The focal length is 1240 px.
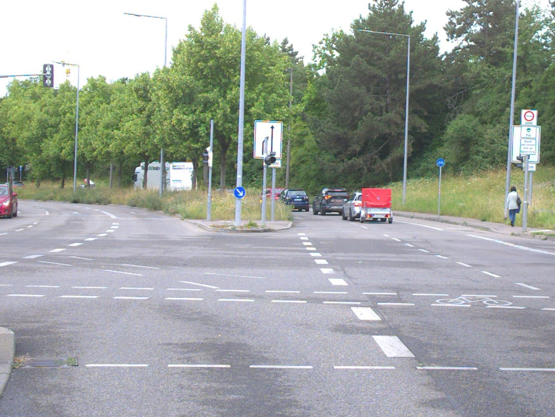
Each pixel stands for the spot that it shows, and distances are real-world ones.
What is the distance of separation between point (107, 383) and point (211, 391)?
887 millimetres

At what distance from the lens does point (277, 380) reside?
9.62 m

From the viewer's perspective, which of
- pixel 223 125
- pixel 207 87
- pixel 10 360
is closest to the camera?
pixel 10 360

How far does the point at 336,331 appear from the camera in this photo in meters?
12.9

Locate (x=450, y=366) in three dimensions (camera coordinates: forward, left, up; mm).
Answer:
(10604, -1480, -1337)

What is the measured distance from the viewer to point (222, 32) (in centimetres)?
6289

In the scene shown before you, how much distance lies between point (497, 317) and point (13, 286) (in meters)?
7.44

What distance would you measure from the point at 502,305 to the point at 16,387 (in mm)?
8483

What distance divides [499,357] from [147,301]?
616 centimetres

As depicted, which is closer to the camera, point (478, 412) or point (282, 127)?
point (478, 412)

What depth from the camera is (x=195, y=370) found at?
10.1 metres

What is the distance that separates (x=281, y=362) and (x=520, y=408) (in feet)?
9.04

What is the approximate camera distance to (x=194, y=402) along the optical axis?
8.69m

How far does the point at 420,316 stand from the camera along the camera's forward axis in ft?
47.3

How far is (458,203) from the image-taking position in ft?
227

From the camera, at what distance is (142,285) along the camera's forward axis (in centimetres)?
1869

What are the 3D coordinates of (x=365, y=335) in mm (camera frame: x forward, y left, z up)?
(12564, -895, -1272)

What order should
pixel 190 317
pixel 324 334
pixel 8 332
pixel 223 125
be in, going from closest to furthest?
pixel 8 332
pixel 324 334
pixel 190 317
pixel 223 125

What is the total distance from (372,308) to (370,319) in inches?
51.3

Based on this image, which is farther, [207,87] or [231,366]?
[207,87]

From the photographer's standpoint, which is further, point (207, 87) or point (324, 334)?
point (207, 87)

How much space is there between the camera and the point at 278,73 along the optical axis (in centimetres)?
6217

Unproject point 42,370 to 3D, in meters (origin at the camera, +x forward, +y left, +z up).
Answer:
(10.09, 1.91, -1.30)
